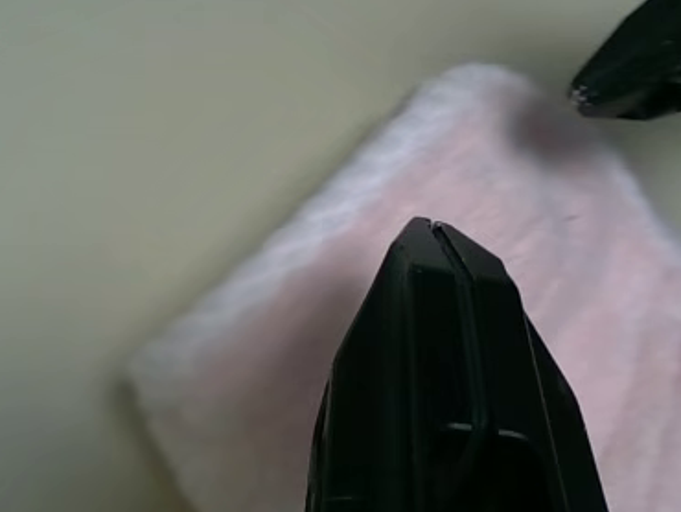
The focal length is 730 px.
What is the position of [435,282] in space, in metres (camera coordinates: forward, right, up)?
(0.102, 0.013, -0.004)

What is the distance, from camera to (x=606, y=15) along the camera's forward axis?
12.14 inches

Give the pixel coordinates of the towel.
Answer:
[621, 291]

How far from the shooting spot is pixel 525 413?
86 mm

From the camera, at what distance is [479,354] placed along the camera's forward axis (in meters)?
0.092

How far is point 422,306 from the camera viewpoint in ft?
0.320

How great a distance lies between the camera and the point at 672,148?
0.293m

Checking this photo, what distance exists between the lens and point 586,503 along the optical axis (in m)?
0.080

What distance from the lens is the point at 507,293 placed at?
10.4cm

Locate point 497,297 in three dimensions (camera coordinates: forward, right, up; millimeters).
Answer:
(103, 22, -6)

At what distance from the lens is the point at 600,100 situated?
0.199 meters
